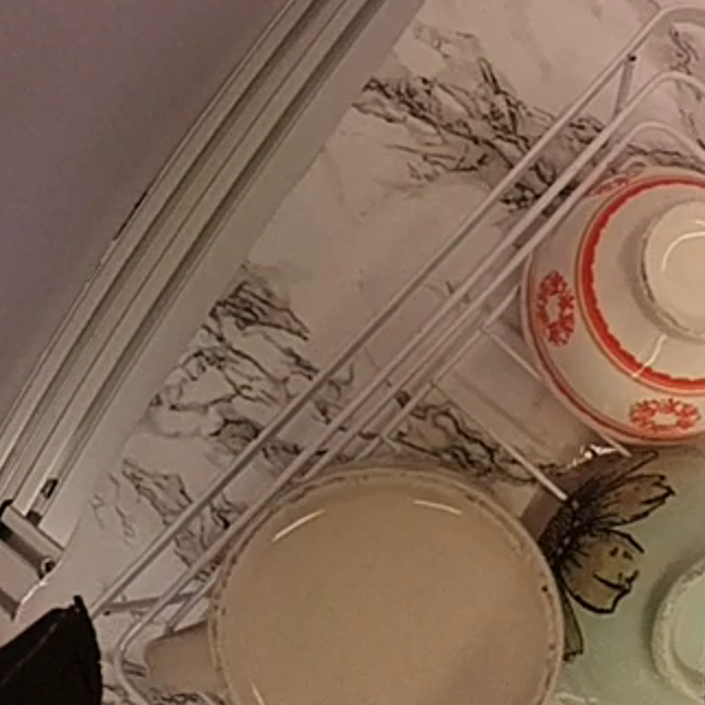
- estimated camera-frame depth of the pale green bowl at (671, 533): 22.5 cm
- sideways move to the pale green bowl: 9.1 cm right
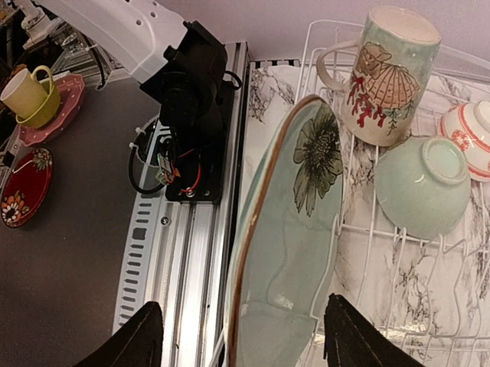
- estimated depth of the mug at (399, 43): 17.4 cm
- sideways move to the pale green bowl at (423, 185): 16.8 cm right
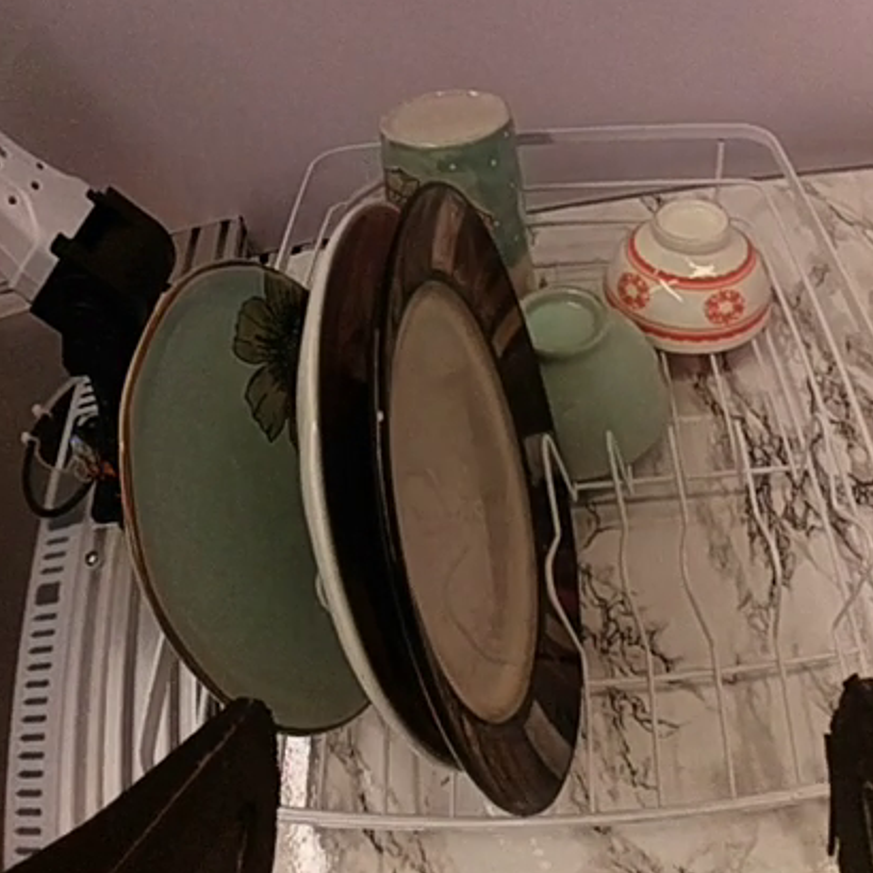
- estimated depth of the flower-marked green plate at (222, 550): 24.0 cm
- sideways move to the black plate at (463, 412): 3.1 cm left
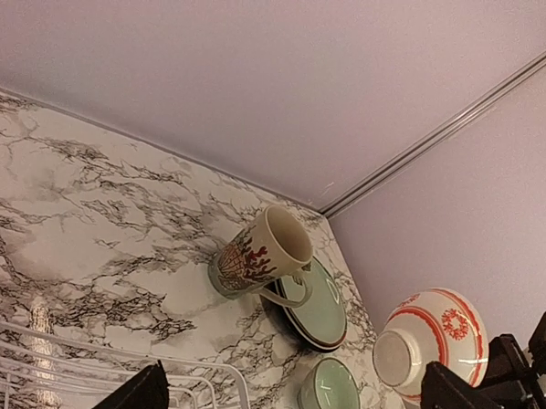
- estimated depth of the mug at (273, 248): 37.5 cm
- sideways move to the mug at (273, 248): 2.3 cm left
